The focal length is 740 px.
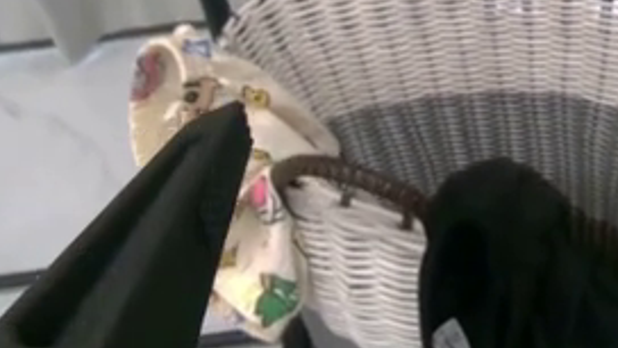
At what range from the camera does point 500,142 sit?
0.755 meters

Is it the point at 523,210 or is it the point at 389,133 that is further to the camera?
the point at 389,133

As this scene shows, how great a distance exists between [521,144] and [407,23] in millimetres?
180

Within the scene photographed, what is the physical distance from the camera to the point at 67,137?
1.319 metres

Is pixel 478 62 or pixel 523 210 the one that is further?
pixel 478 62

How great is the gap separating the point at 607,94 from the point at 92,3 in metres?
1.112

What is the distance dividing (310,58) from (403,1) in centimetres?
10.5

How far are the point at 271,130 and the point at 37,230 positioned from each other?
0.806 meters

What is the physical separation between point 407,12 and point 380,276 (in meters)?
0.307

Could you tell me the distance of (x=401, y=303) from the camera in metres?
0.482

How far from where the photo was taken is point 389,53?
0.717 metres

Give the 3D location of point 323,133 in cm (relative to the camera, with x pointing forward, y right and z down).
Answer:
(49.8, 1.2, -2.7)

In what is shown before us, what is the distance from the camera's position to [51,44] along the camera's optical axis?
5.039 ft

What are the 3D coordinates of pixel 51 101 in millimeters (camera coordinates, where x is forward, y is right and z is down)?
(1402, -436, -129)

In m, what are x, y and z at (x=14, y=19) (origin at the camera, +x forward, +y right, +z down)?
(1.539, -0.546, -0.297)

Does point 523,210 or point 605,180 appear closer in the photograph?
point 523,210

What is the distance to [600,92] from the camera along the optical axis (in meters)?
0.661

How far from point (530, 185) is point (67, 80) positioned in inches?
46.99

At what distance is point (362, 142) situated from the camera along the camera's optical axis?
78.4 centimetres

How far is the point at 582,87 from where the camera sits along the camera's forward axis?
66.8 cm

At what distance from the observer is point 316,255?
18.95 inches
